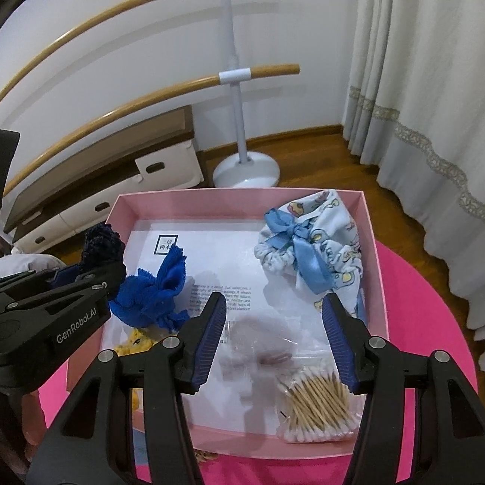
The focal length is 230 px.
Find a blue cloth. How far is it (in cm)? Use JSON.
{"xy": [313, 268], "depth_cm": 17.4}
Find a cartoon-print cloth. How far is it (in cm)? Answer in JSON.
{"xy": [331, 228], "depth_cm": 18.3}
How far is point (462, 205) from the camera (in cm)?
69.2
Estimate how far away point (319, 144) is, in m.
1.549
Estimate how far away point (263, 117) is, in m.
1.379
